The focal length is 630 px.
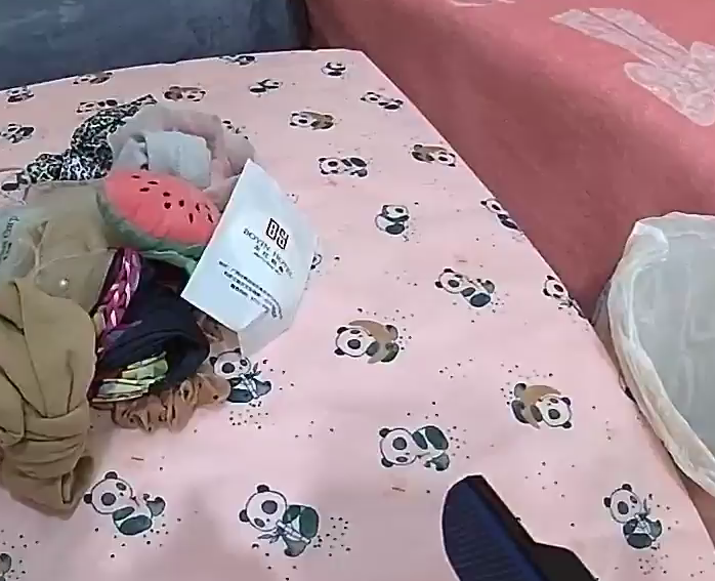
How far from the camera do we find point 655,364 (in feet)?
1.709

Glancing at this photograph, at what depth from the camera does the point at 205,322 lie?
31.3 cm

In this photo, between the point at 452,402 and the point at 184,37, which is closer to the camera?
the point at 452,402

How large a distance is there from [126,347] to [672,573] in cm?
28.9

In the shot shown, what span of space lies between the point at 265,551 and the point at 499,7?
0.594 meters

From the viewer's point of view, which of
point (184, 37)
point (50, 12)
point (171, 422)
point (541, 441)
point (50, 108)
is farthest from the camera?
point (184, 37)

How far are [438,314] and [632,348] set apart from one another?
0.384 feet

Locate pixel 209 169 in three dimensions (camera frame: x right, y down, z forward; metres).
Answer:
(-0.092, -0.077, 0.386)

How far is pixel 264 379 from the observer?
31.6 cm

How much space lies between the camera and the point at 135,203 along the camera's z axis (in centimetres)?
28.4

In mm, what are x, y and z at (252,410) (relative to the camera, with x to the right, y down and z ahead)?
(-50, 59, 302)

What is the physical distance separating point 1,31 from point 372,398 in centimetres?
64.4

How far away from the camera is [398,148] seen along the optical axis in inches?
19.00

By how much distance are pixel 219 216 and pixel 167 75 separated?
28.1 cm

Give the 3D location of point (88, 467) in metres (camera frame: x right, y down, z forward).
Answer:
(-0.122, 0.084, 0.267)

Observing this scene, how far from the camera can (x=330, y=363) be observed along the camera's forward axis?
32.8 cm

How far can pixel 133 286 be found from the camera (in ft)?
0.904

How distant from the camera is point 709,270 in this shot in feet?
1.501

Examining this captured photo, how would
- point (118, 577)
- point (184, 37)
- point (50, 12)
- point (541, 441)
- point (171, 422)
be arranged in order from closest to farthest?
point (118, 577) → point (171, 422) → point (541, 441) → point (50, 12) → point (184, 37)

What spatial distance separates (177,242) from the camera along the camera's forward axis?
29.7cm

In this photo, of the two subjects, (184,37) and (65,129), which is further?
(184,37)

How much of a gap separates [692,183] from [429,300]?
306 mm

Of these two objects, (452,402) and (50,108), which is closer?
(452,402)
